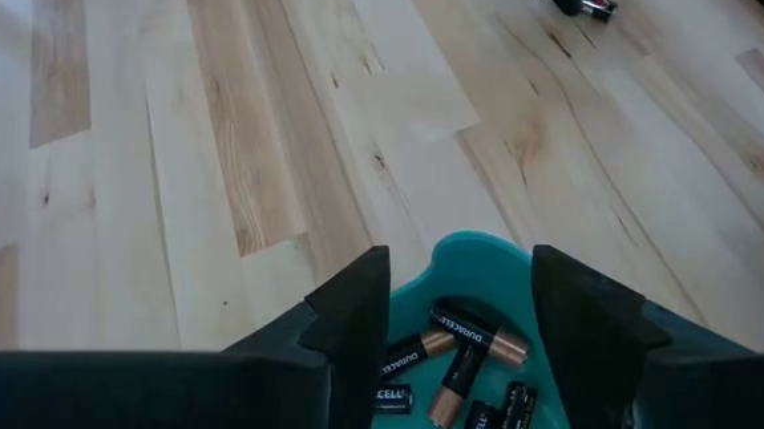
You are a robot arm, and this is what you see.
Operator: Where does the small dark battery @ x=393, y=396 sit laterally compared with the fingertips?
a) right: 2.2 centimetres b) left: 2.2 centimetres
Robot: b
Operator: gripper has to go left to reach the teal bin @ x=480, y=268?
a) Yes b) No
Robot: b
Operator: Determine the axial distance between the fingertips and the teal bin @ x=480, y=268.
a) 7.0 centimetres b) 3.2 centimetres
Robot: a
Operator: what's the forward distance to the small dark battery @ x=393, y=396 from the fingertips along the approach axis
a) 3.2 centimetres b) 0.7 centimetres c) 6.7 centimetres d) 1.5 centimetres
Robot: c
